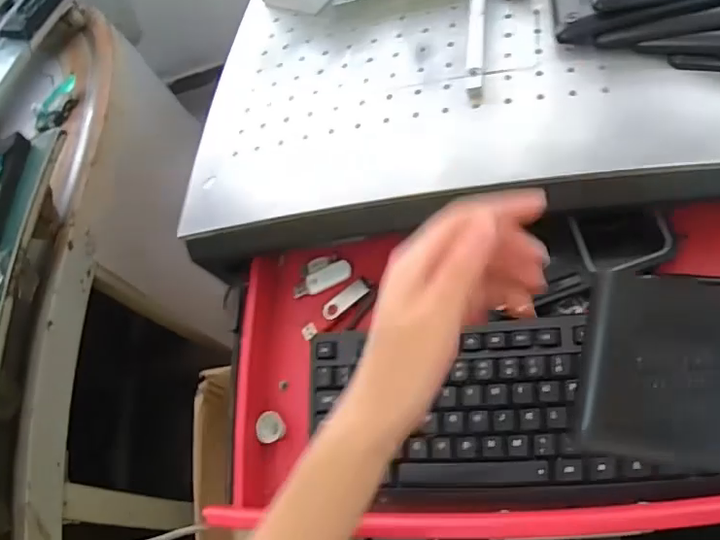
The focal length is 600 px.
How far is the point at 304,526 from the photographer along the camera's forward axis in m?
0.311

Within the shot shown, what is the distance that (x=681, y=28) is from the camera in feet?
1.232

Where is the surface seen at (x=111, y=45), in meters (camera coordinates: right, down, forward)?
(-0.513, -0.422, 1.031)

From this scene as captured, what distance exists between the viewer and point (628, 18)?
39.5cm

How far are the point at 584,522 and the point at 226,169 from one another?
1.343 ft

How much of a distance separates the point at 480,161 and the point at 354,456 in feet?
0.751

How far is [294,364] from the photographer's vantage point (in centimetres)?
52.3

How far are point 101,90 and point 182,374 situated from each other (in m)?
0.837

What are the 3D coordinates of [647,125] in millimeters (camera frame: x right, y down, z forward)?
(198, -107, 379)

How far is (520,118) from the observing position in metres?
0.422

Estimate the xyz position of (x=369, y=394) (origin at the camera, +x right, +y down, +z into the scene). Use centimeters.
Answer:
(0.3, 5.8, 27.9)

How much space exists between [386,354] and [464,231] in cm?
6.6

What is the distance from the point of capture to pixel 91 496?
2.473 feet

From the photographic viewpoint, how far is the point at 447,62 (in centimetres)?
47.6

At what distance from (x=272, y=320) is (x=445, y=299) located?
12.28 inches

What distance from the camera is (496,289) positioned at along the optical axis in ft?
1.024

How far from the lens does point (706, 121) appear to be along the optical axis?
0.363 metres

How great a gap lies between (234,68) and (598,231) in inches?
15.77
